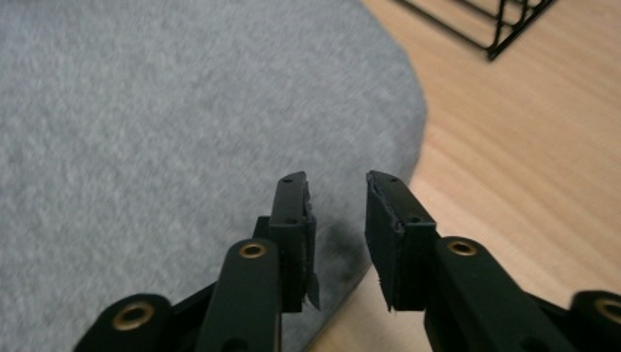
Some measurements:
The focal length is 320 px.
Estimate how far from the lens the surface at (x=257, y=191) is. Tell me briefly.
Estimated at 5.4 in.

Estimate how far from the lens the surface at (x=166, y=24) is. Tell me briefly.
Estimated at 7.1 in.

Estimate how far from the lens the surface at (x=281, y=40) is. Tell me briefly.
Estimated at 7.1 in.

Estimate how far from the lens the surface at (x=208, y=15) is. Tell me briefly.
Estimated at 7.3 in.

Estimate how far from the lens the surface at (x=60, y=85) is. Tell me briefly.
Estimated at 6.1 in.

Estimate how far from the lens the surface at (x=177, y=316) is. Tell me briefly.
Estimated at 2.3 in.

